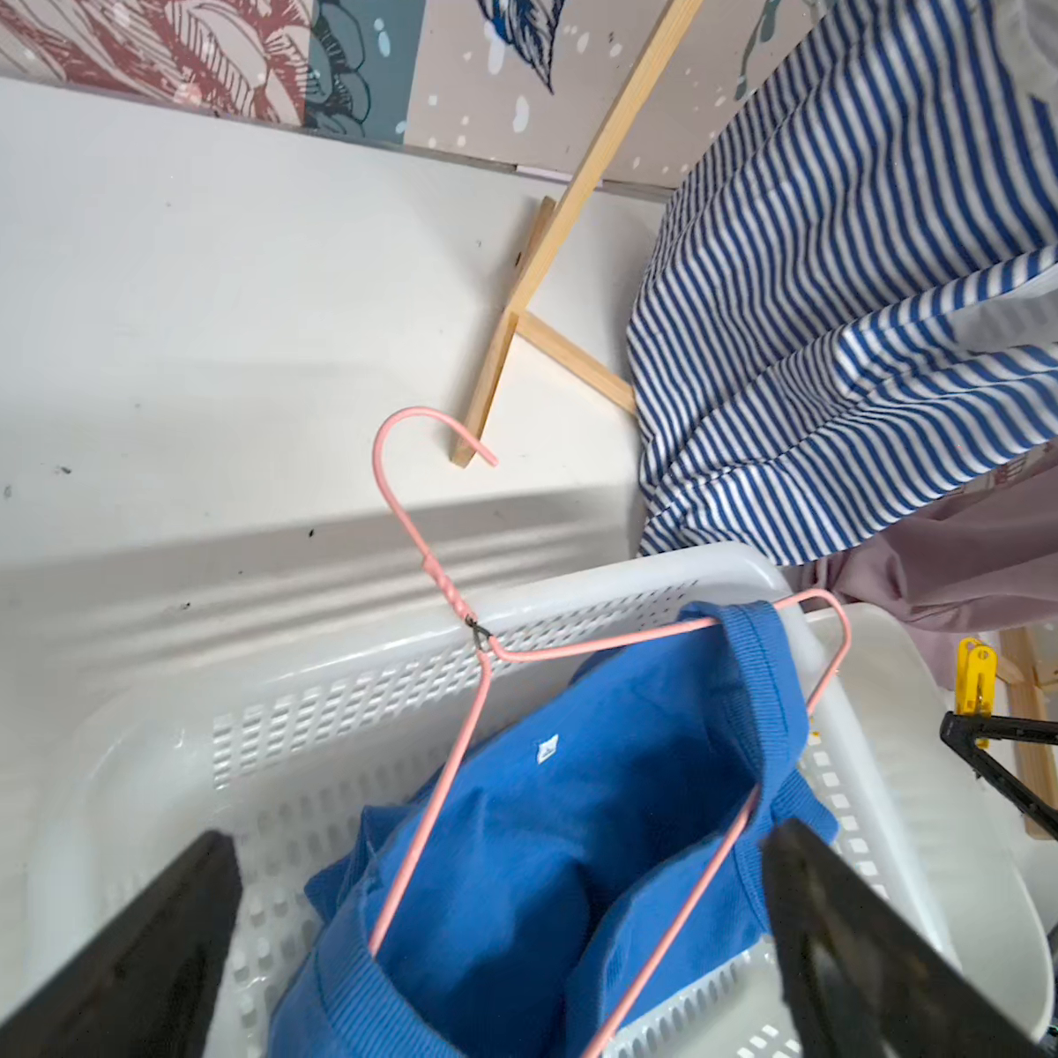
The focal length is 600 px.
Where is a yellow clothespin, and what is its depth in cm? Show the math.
Location: (974, 670)
Edge pixels: (973, 714), (978, 640)
Size in the image = √((978 − 973)² + (714 − 640)²) = 74 px
True size ≈ 3.9 cm
Depth = focal length × true size / size in the image = 600 × 3.9 / 74 = 31.6 cm
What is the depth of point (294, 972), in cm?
25.4
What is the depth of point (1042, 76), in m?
0.29
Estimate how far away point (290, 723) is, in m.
0.24
